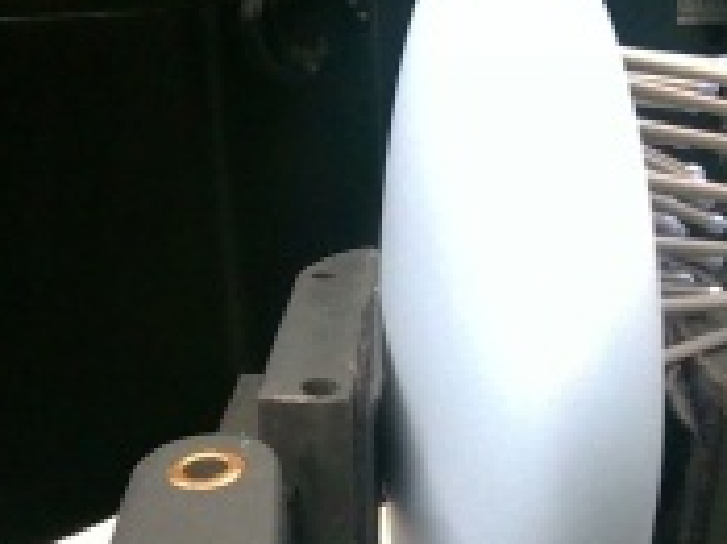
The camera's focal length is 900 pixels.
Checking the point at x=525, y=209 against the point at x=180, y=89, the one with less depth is the point at x=525, y=209.
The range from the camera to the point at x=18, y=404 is 1.2 m.
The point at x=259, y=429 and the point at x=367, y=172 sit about 1.4 m from each other.
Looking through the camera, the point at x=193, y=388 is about 1.4 m away.
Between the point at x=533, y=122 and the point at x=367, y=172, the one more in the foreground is the point at x=533, y=122.
